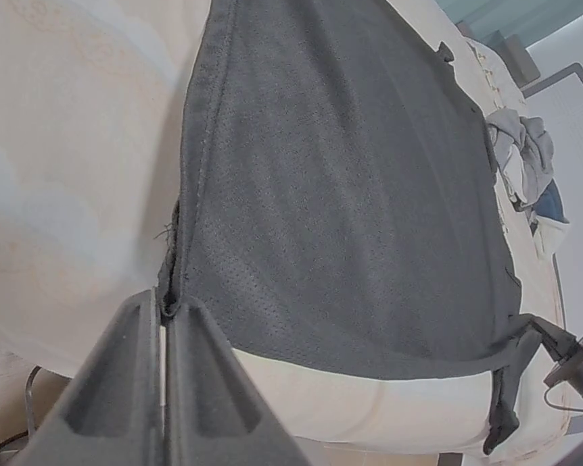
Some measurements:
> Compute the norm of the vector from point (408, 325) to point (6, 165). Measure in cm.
24.2 cm.
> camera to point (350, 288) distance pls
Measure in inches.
7.7 in.
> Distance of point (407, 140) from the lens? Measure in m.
0.292 m.
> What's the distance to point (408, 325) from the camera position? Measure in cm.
24.4 cm.
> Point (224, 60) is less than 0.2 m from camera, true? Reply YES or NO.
YES.
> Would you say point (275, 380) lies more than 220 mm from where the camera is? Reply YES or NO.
NO.
